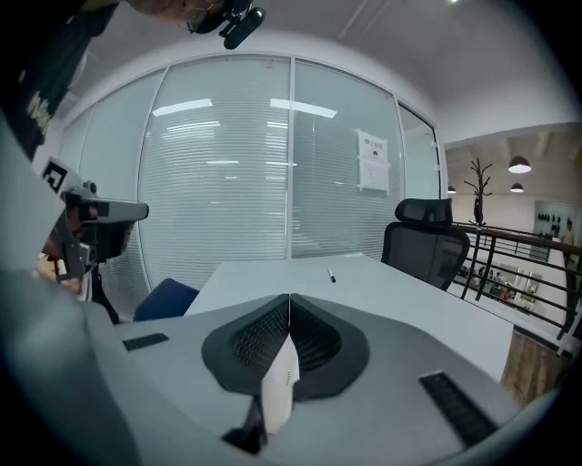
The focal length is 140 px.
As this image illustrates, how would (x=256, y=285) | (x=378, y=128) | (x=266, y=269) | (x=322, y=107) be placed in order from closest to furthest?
(x=256, y=285) → (x=266, y=269) → (x=322, y=107) → (x=378, y=128)

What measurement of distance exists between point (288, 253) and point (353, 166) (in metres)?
0.76

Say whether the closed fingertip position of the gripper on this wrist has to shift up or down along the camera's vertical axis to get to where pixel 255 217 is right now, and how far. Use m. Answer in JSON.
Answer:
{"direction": "up", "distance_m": 0.121}

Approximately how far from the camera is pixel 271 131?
76.7 centimetres

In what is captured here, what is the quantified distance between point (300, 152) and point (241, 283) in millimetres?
820

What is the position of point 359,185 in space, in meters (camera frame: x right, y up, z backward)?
(0.489, 0.319, -0.917)

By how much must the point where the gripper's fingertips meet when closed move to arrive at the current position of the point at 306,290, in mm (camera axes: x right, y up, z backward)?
(61, -190, -408)

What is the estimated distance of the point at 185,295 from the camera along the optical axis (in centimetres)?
43.2

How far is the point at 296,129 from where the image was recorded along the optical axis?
78.8 centimetres

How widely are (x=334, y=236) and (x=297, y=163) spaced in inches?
21.38

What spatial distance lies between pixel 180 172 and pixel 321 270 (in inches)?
40.77

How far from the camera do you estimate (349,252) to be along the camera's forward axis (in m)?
0.97

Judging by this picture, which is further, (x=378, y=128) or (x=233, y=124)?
(x=378, y=128)

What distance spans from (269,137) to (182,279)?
1.10 m

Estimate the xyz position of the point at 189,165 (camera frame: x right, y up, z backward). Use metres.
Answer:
(-0.644, 0.402, -0.701)

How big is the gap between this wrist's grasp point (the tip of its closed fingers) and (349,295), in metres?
0.47

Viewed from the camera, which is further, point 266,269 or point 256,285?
point 266,269

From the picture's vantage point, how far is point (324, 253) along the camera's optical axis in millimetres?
936

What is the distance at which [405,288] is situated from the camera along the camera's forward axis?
1.495ft

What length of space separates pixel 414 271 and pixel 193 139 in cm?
153.8

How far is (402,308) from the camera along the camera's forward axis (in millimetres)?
351

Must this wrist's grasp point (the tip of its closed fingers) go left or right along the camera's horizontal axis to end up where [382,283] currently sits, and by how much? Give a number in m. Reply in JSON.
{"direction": "right", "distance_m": 0.405}

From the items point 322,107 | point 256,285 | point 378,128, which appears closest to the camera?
point 256,285

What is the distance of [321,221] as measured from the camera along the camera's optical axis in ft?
2.96

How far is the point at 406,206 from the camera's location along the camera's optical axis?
65.3cm

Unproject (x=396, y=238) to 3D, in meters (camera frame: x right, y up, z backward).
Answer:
(0.642, -0.055, -0.735)

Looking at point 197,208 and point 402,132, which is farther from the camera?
point 402,132
